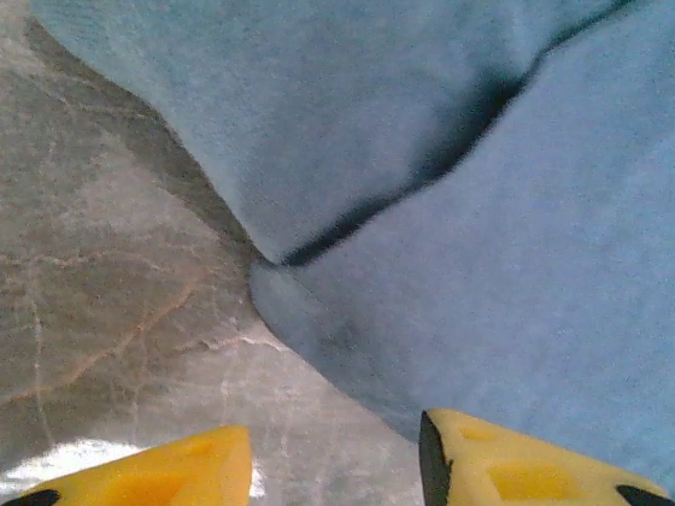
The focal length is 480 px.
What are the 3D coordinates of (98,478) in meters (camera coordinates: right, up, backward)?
(-0.035, -0.033, -0.067)

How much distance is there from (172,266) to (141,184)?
0.018 m

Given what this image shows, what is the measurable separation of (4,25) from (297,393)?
100 millimetres

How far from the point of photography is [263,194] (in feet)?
0.325

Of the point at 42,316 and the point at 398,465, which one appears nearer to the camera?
the point at 42,316

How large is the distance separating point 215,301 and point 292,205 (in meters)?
0.029

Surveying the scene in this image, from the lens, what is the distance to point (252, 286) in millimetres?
111

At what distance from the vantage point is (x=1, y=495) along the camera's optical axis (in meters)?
0.091

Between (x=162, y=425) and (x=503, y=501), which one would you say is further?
(x=162, y=425)

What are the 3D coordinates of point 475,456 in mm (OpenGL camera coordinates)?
(21, -31, -72)

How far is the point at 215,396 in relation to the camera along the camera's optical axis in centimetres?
11.3

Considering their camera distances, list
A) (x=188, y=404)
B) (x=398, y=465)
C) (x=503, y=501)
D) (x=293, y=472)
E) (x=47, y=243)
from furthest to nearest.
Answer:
(x=398, y=465), (x=293, y=472), (x=188, y=404), (x=47, y=243), (x=503, y=501)

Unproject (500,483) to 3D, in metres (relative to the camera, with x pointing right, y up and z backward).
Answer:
(0.025, -0.035, -0.071)

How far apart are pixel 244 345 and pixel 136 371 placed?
0.025 meters

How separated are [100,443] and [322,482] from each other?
0.215 ft

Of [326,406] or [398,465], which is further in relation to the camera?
[398,465]

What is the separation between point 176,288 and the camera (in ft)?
0.336

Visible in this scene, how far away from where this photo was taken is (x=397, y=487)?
0.157 metres

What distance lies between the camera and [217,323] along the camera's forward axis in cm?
10.9

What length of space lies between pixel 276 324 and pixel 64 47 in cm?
7.1

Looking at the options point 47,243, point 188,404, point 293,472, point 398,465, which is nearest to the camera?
point 47,243

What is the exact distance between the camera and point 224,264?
107mm

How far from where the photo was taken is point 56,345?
91 millimetres
